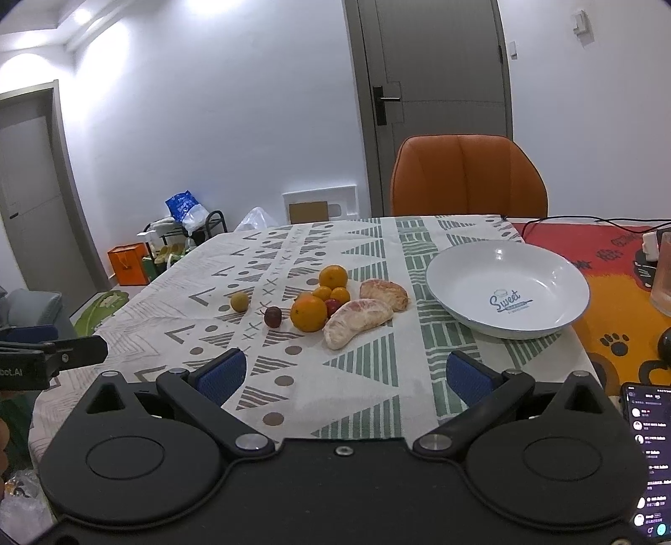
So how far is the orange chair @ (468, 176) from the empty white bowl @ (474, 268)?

21.8 in.

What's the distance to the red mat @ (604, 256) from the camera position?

16.2 in.

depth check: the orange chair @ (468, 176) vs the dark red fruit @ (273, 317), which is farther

The orange chair.

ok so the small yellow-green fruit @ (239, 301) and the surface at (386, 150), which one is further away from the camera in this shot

The surface at (386, 150).

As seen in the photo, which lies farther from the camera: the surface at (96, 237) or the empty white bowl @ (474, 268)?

The surface at (96, 237).

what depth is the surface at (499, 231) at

20.1 in.

